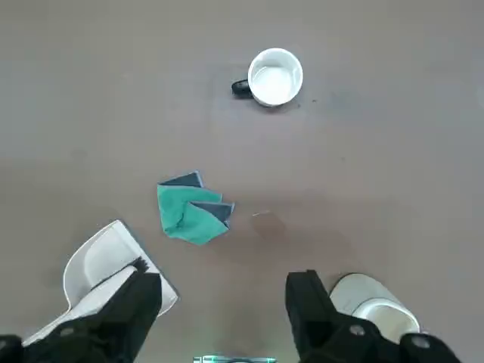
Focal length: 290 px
range the dustpan at (107, 265) to the mug at (275, 76)	54 centimetres.
estimated width of the cloth at (188, 212)	14 centimetres.
the cloth at (188, 212) camera range	62 centimetres.
